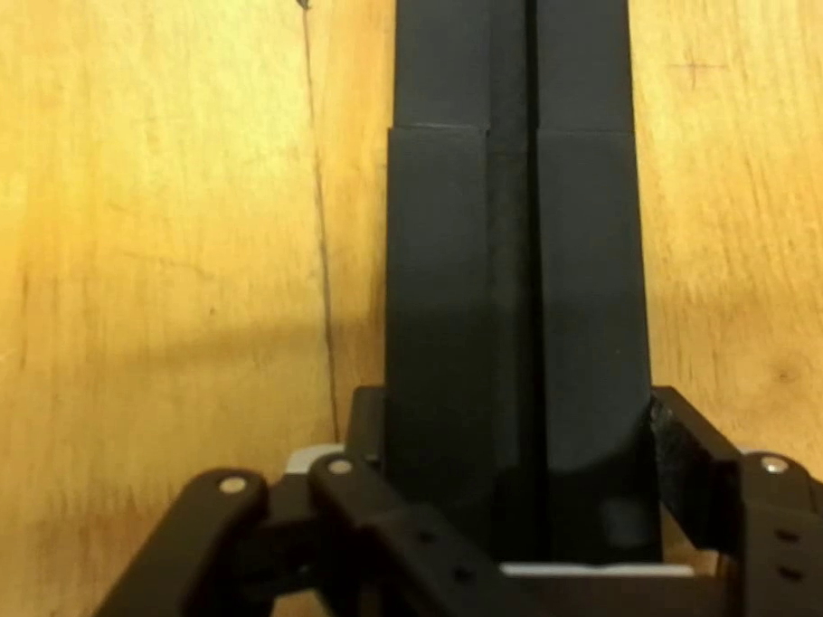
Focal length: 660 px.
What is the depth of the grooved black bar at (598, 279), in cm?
16.3
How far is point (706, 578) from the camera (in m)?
0.094
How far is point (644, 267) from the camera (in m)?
0.165
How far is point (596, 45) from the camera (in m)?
0.182
